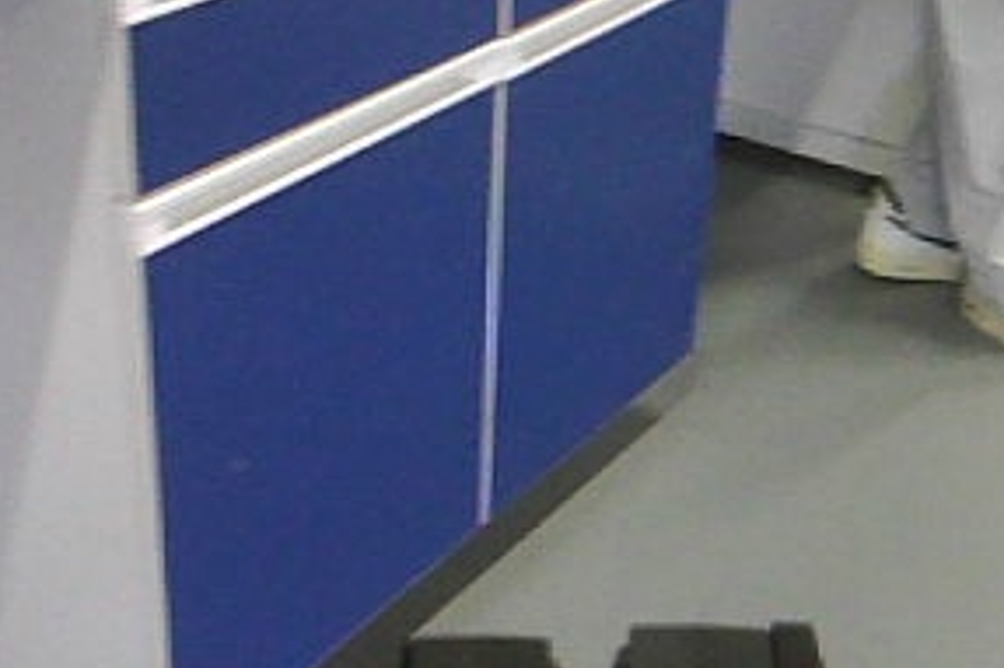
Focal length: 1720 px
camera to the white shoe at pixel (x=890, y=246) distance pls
2.196 m
